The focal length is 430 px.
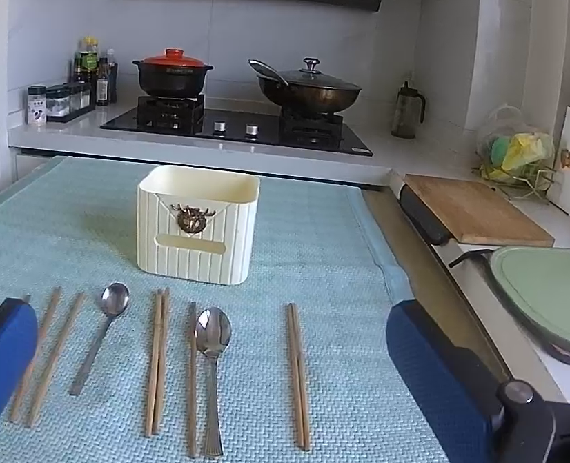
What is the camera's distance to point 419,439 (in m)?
0.37

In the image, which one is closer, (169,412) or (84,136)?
(169,412)

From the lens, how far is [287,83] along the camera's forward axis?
3.600 ft

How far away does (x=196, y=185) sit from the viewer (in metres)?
0.65

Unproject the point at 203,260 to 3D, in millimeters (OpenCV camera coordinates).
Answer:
(-109, 40, 569)

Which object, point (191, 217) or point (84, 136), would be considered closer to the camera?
point (191, 217)

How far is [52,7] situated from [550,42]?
4.811ft

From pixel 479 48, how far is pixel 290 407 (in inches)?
40.37

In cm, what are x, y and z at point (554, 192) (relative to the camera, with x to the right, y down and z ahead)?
(69.4, -7.0, 92.2)

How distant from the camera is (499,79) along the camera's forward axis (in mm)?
1026

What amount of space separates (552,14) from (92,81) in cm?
148.6

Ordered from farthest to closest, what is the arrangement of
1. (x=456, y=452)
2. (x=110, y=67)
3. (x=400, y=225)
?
(x=110, y=67) → (x=400, y=225) → (x=456, y=452)

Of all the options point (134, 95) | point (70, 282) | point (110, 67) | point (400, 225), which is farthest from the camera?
point (134, 95)

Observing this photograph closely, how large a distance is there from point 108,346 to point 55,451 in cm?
15.5

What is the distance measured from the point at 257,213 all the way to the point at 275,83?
0.48 m

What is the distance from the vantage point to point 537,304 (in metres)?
0.47

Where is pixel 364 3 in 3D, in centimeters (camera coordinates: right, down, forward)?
(30.3, -76.5, 129.7)

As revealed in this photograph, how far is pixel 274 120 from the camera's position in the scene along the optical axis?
138.3 cm

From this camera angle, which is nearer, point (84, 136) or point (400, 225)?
point (400, 225)

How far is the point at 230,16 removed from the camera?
1.37m

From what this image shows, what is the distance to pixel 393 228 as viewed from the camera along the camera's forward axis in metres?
0.85

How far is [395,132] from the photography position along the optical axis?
57.21 inches

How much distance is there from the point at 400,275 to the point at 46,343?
51.4 cm
